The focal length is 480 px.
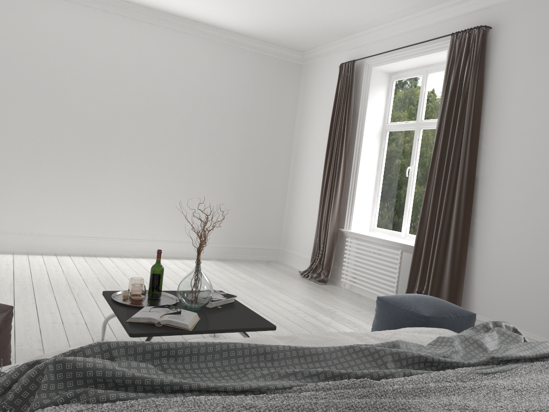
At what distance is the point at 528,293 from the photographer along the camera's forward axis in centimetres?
368

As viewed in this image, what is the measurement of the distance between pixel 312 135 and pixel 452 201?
8.79ft

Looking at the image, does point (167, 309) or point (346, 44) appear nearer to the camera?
point (167, 309)

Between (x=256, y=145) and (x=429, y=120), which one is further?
(x=256, y=145)

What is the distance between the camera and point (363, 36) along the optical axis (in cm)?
568

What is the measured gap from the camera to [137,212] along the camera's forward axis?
5968mm

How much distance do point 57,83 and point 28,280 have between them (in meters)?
2.38

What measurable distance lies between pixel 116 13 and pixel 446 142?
13.3 ft

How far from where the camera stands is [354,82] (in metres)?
5.81

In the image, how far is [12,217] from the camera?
531 cm

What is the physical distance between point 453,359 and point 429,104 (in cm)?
400

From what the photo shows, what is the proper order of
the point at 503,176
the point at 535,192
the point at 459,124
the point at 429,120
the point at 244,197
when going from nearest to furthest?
the point at 535,192
the point at 503,176
the point at 459,124
the point at 429,120
the point at 244,197

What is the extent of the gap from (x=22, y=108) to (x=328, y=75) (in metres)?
3.72

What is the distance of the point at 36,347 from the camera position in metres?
2.75

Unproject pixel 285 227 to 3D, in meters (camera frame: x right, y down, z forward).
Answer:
(0.16, 0.32, 6.94)

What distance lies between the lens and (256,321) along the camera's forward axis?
272 cm

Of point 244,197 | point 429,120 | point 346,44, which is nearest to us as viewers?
point 429,120

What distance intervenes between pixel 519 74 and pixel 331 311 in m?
2.59

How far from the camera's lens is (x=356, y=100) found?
574 centimetres

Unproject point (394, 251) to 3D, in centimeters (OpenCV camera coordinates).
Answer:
(122, 46, 481)

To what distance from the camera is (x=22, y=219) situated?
211 inches

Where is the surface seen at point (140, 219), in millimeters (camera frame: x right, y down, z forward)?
(-1687, 172, 5995)

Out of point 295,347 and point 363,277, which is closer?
point 295,347
